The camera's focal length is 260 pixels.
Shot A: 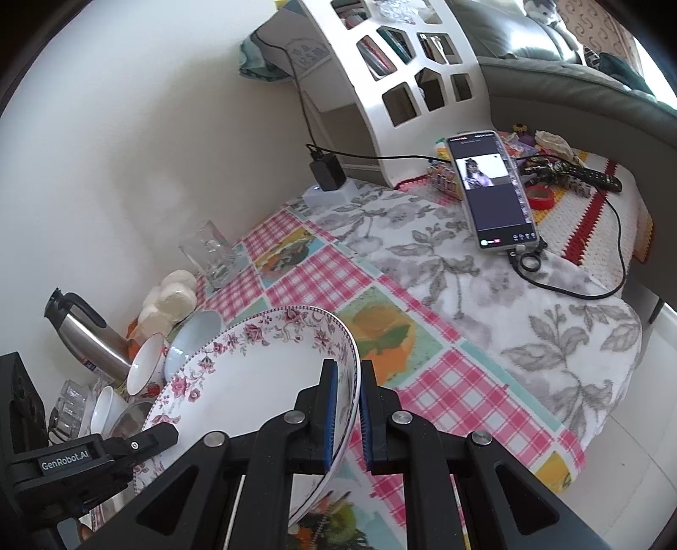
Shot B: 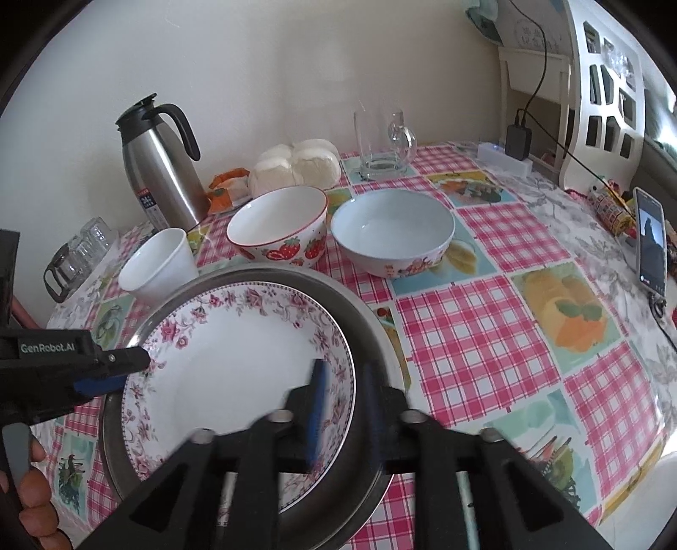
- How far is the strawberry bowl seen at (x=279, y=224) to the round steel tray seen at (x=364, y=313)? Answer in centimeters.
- 18 cm
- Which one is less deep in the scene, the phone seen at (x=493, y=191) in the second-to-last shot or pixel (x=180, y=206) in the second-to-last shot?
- the phone seen at (x=493, y=191) in the second-to-last shot
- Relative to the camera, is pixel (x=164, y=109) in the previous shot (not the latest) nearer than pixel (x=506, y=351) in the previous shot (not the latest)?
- no
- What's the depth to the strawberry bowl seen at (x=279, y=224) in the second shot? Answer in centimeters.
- 29 cm
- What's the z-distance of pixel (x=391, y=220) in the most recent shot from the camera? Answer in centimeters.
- 26 cm
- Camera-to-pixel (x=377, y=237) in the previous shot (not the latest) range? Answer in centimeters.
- 35 cm
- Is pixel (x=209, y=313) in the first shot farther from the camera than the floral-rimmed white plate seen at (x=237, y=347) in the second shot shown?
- yes
